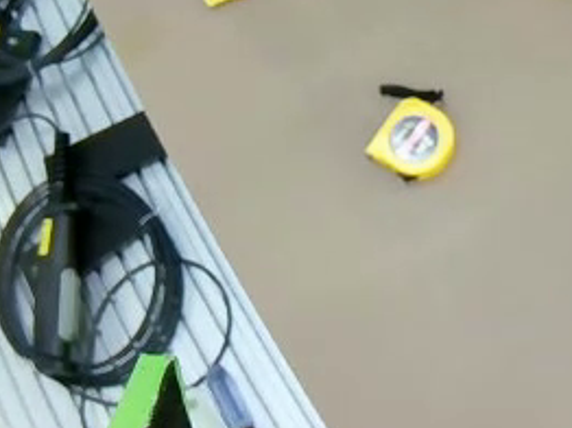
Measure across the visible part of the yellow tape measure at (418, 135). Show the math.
Actual size ~ 5.9 cm
Edges: (382, 126), (454, 144)
Apparent size = sqrt((454 - 382)**2 + (144 - 126)**2) = 74 px
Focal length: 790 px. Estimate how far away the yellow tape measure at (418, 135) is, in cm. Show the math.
Depth = focal length * actual size / apparent size = 790 * 5.9 / 74 = 63.0 cm
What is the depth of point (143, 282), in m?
0.78
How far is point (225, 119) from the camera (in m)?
0.67
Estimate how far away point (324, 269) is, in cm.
61.3
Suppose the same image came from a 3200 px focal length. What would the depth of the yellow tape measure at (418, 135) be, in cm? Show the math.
Depth = focal length * actual size / apparent size = 3200 * 5.9 / 74 = 255.1 cm
